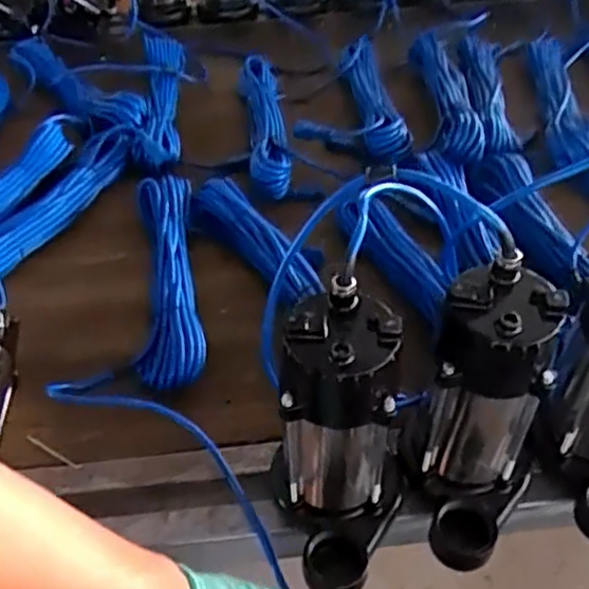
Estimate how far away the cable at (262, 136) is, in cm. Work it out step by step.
Endpoints: (256, 54), (275, 201)
Physical size ~ 22.9 cm
Apparent size = sqrt((275 - 256)**2 + (201 - 54)**2) = 148 px
Focal length ~ 710 px
Distance = focal length * physical size / apparent size = 710 * 22.9 / 148 = 109.9 cm
